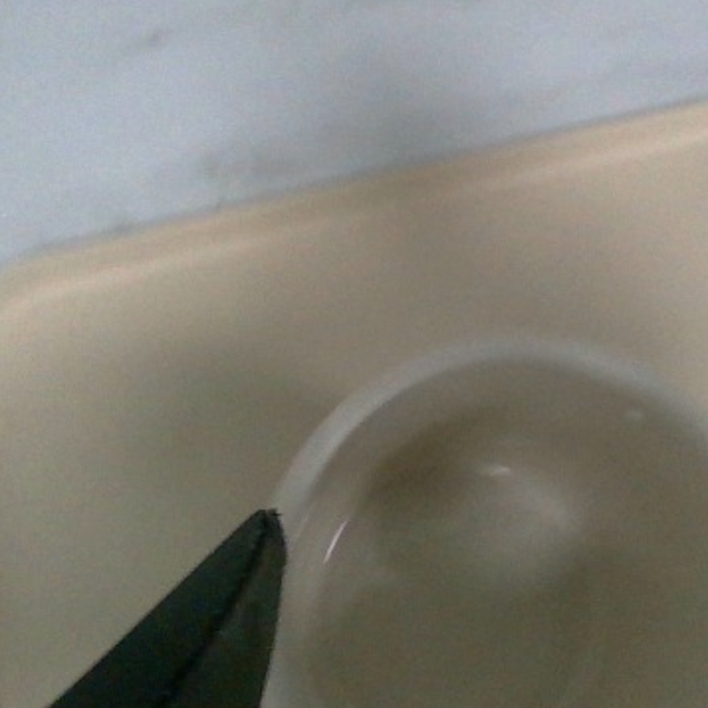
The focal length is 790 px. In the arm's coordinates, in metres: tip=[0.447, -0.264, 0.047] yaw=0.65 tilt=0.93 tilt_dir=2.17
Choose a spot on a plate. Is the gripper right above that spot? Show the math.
Plate: pixel (108, 379)
Going straight down, the gripper lands at: (434, 608)
Offset right in the image ≈ -0.096 m
Offset up in the image ≈ 0.062 m
Image right, in the arm's axes = (cos(yaw), sin(yaw)) = (cos(0.65), sin(0.65)) = (0.796, 0.605)
Image up, in the arm's axes = (-sin(yaw), cos(yaw)) = (-0.605, 0.796)
Move = offset right × image right + offset up × image up = -0.096 × (0.796, 0.605) + 0.062 × (-0.605, 0.796) = (-0.114, -0.009) m
Goal = tip + move = (0.447, -0.264) + (-0.114, -0.009) = (0.333, -0.273) m
Distance to move = √((-0.114)² + (-0.009)²) = 0.114 m
Lined up (within 0.02 m)? 0.114 ≥ 0.02, so no
